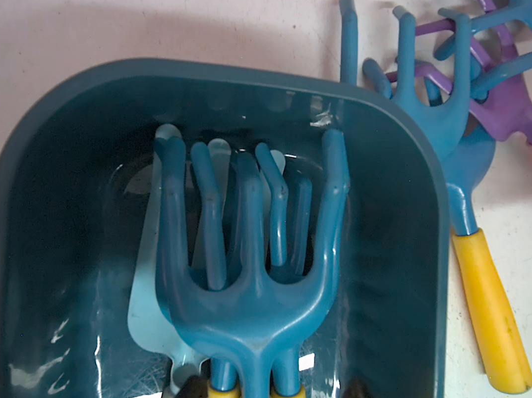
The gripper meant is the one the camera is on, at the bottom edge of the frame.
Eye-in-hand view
<question>Is the gripper more to the left than the storage box at (x=35, y=276) is?</question>
<answer>No.</answer>
<question>From the wrist camera's point of view, how high or low is the storage box at (x=35, y=276) relative to the gripper's aim? (Unit: millimeters)</question>
<answer>16 millimetres up.</answer>
<question>Am I closer to the pale blue blade at (x=149, y=323) or to the rake at (x=248, y=313)?</question>
<answer>The rake.</answer>
